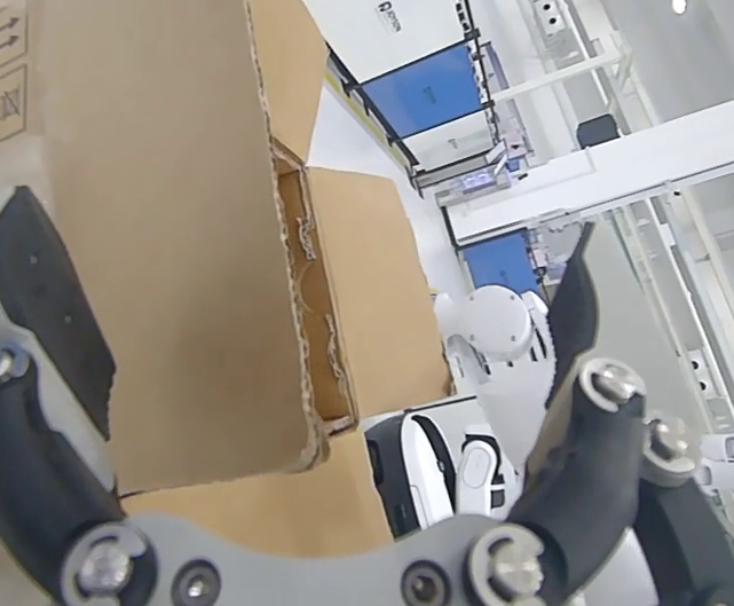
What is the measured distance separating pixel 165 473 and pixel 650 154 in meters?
6.81

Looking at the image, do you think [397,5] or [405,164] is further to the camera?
[405,164]

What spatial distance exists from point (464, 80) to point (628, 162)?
2.69 meters

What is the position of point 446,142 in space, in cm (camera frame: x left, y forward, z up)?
(-80.1, 538.8, 159.3)

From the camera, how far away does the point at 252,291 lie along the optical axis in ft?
0.41

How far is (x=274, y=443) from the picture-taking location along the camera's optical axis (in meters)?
0.12

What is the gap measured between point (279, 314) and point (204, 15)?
0.283ft

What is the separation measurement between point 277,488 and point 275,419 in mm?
213

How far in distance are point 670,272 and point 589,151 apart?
2.21 m

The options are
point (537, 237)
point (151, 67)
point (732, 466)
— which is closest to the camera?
point (151, 67)

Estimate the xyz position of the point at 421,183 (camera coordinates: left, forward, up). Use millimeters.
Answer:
(-605, 5899, 1286)

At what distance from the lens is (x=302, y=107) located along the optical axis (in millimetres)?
462

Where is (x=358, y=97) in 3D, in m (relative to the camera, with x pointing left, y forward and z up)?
(0.047, 4.253, 1.649)

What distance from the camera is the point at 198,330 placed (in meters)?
0.13

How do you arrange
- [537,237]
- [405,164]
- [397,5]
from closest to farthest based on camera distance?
1. [397,5]
2. [405,164]
3. [537,237]

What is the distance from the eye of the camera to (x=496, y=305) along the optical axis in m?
0.64

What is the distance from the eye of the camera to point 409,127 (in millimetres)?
4920

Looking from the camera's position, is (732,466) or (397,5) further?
(397,5)

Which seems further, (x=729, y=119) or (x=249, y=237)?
(x=729, y=119)

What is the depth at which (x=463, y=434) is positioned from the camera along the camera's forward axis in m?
2.75

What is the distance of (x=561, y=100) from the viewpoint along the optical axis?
653.1cm

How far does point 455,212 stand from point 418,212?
130.9 cm

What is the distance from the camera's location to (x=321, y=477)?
367 mm
